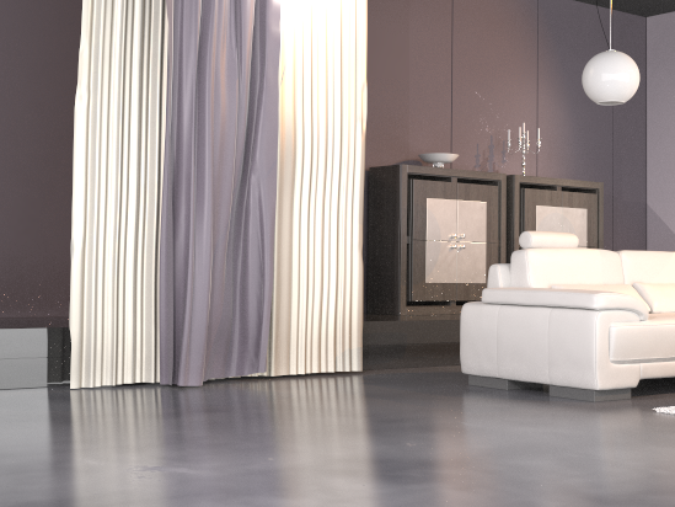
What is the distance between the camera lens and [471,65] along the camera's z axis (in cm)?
878

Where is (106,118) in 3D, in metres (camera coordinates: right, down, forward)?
(-1.19, -0.69, 5.51)

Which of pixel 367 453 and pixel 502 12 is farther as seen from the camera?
pixel 502 12

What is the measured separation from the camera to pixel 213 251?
575 centimetres

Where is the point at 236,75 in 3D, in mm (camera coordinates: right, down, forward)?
(-544, -958, 5819)

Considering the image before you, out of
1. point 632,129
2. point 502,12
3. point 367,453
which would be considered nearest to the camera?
point 367,453

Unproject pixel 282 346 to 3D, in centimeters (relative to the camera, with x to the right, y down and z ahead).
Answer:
(-32, 53, 620)

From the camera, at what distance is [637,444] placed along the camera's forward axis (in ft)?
13.4

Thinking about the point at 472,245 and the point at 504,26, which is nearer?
the point at 472,245

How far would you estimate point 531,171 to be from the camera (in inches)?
363

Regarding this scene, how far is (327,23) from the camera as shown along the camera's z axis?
21.1 feet

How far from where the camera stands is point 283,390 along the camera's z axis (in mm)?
5567

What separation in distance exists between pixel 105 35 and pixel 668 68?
20.3 ft

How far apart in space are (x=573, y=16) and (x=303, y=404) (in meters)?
5.75

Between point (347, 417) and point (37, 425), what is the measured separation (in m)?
1.27

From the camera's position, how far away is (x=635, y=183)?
1007 cm

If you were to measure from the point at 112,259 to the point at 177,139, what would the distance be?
71 centimetres

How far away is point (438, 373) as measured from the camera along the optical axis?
6.68 m

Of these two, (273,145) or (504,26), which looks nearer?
(273,145)

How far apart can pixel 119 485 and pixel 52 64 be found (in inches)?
160

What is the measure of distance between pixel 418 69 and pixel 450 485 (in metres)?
5.61

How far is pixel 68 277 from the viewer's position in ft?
21.7

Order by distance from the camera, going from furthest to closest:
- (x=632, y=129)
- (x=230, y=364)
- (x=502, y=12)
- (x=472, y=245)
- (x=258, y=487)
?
(x=632, y=129), (x=502, y=12), (x=472, y=245), (x=230, y=364), (x=258, y=487)
